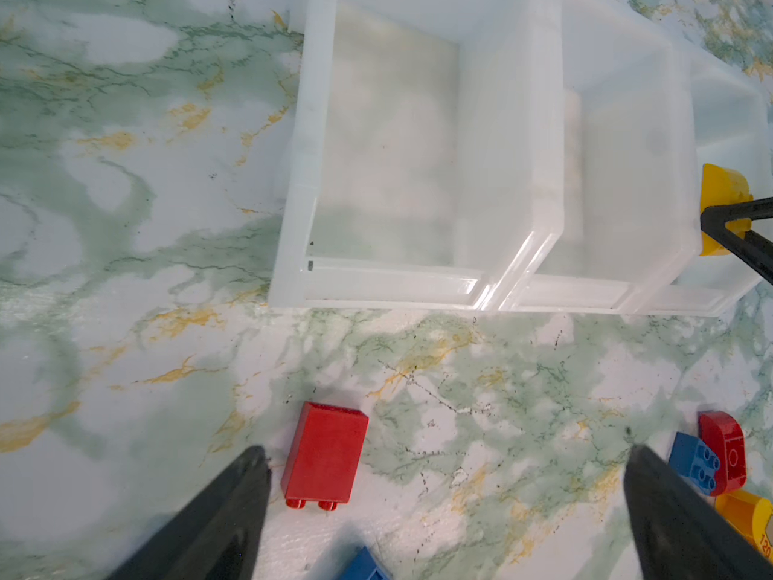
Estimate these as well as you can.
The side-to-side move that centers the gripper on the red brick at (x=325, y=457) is 2.2 in to the left.
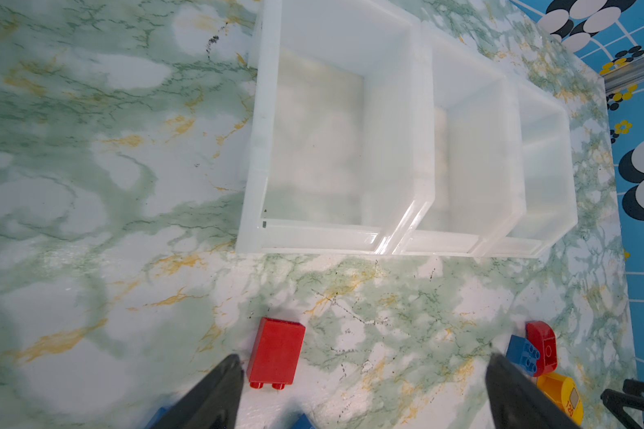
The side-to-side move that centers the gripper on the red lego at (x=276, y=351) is 2.4 in to the left.
